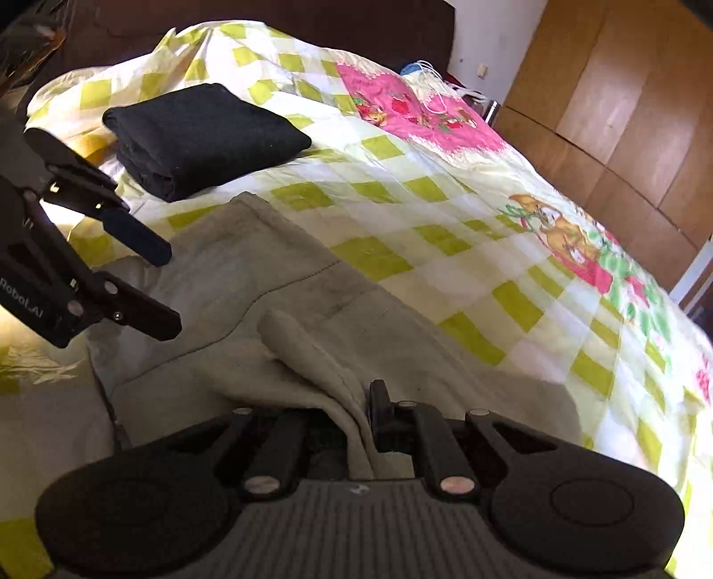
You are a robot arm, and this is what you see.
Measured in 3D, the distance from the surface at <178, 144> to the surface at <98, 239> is 0.13 meters.
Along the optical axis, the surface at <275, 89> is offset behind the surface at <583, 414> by 0.27 meters.
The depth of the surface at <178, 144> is 0.27 meters.
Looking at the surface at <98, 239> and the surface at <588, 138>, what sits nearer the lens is the surface at <98, 239>.
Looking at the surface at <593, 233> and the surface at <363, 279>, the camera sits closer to the surface at <363, 279>.
